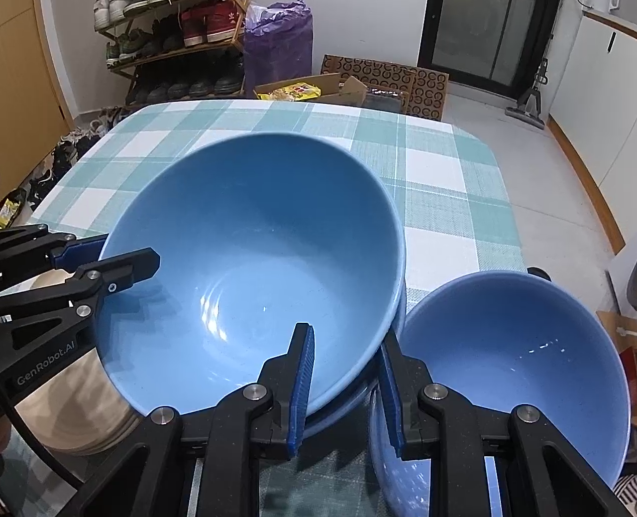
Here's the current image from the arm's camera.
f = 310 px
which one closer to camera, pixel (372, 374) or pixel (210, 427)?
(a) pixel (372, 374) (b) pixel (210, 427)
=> b
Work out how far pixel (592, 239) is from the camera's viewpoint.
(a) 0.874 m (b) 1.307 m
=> a
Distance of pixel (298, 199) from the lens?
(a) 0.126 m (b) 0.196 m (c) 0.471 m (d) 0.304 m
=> b
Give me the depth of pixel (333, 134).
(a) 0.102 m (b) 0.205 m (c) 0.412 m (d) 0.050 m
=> c
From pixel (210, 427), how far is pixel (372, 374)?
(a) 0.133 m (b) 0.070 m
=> b
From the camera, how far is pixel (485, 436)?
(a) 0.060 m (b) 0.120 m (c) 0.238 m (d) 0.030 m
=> a
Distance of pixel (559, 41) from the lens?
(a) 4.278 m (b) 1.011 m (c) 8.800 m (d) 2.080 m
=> b
